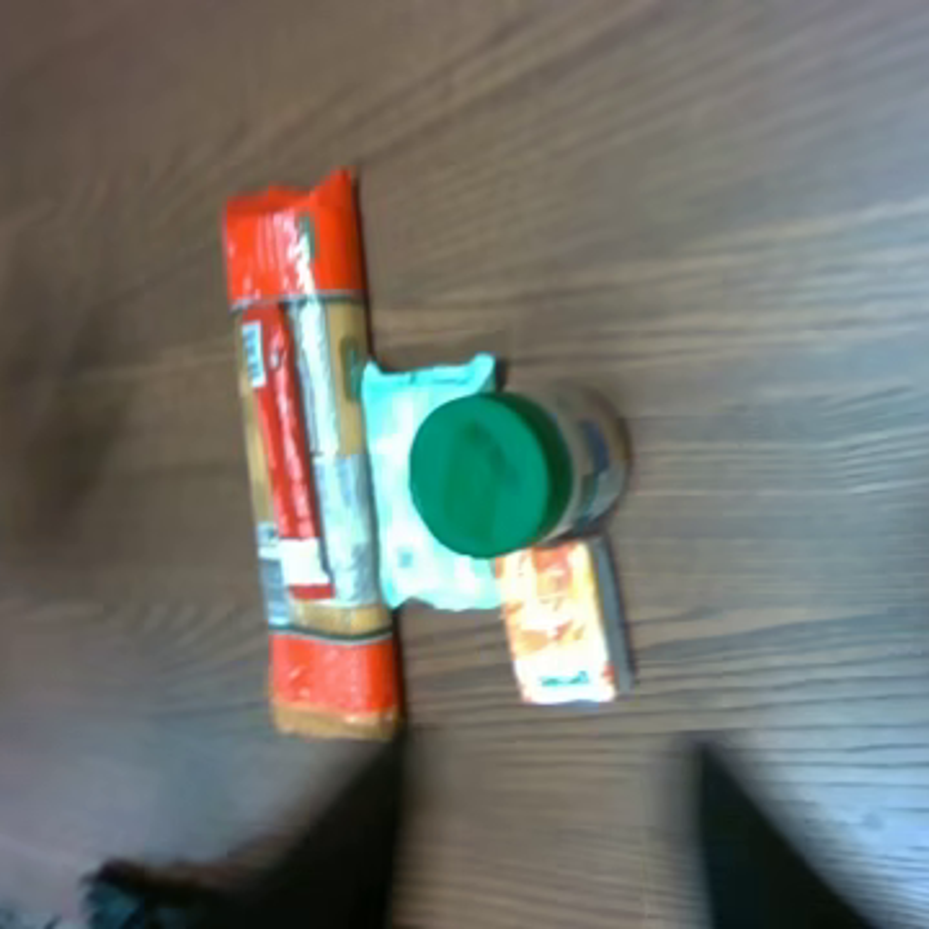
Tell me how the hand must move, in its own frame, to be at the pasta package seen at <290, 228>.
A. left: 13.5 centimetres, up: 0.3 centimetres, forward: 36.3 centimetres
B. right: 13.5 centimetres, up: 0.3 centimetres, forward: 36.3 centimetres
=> A.
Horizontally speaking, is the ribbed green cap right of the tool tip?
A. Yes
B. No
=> B.
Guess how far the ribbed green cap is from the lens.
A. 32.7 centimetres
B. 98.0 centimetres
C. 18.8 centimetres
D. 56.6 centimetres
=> A.
